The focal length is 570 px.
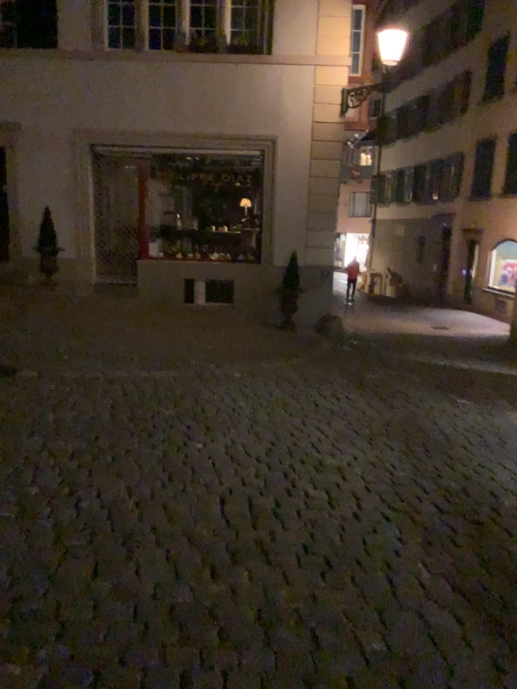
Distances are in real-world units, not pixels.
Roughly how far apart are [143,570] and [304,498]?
46.4 inches

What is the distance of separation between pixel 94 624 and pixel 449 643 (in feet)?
4.26

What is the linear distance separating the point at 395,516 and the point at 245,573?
108 cm

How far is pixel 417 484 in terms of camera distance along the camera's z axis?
12.0ft

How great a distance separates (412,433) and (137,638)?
3.20 meters

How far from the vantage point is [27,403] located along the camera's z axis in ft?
14.8

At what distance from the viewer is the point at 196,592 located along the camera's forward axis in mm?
2281

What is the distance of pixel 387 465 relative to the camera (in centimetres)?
393

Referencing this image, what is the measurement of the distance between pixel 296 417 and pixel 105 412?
1577 millimetres

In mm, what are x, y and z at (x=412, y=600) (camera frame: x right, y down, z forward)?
(646, 1102, 2389)

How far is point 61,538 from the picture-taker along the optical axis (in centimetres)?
258

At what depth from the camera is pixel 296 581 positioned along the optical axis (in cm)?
244

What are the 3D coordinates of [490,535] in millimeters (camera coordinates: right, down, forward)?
(1239, 1059, 3043)

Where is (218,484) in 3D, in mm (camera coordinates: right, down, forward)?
(-232, 872, 3375)

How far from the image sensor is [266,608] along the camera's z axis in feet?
7.29

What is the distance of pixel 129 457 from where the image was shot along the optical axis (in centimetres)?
363

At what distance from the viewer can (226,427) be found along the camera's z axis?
4.43 metres
